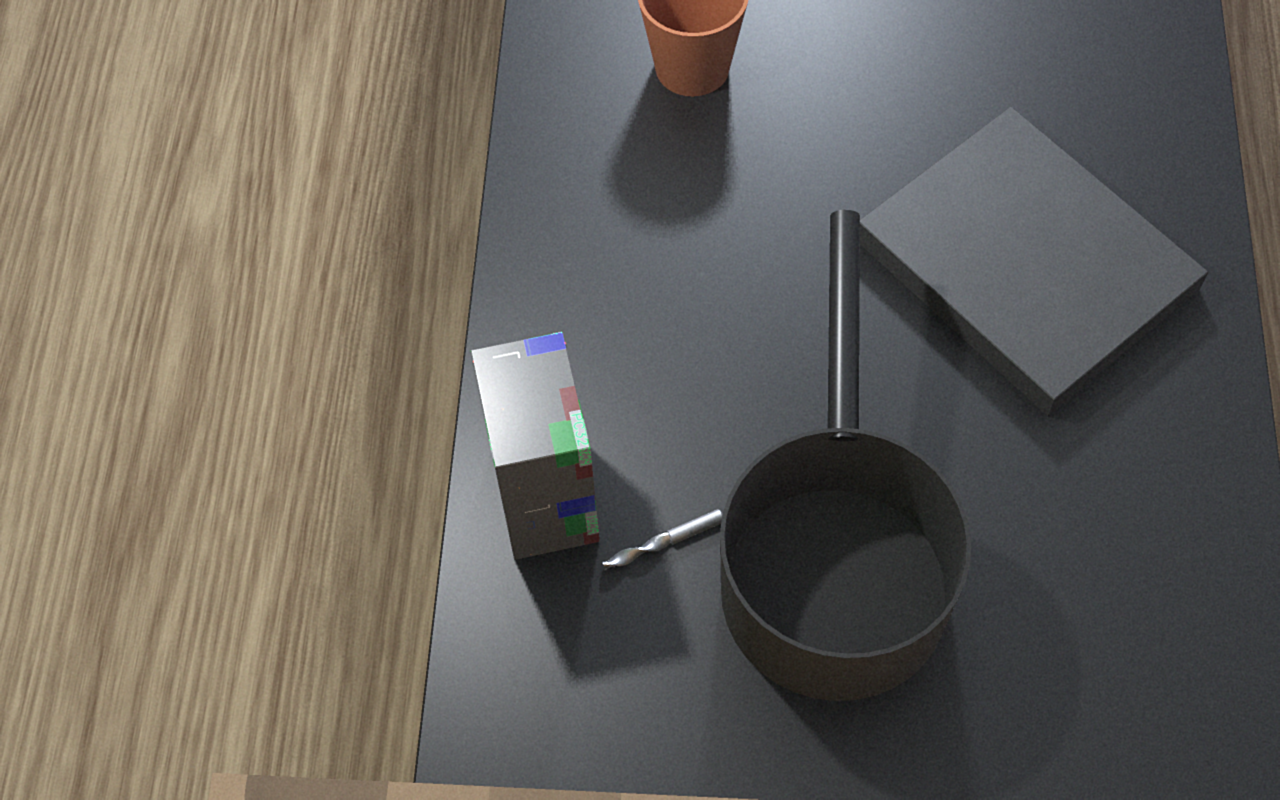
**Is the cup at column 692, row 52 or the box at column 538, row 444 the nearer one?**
The box is nearer.

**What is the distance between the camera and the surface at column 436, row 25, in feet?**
Depth: 8.3 ft.

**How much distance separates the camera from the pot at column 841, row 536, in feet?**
Roughly 4.3 ft.

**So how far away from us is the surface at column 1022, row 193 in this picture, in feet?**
4.7 ft or so.

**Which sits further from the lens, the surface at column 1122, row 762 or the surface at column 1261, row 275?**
The surface at column 1261, row 275, by depth.

